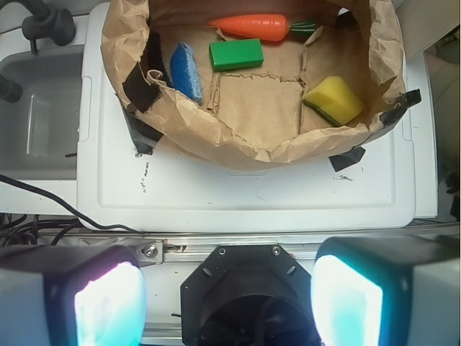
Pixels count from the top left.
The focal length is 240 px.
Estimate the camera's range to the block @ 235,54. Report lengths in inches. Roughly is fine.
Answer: 11 in or so.
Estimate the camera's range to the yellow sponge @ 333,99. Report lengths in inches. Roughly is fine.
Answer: 10 in or so.
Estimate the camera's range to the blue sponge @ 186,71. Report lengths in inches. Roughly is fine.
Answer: 10 in or so.
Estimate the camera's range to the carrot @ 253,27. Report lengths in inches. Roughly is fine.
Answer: 11 in or so.
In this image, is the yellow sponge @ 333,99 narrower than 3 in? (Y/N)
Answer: Y
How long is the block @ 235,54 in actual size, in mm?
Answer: Estimated 62 mm.
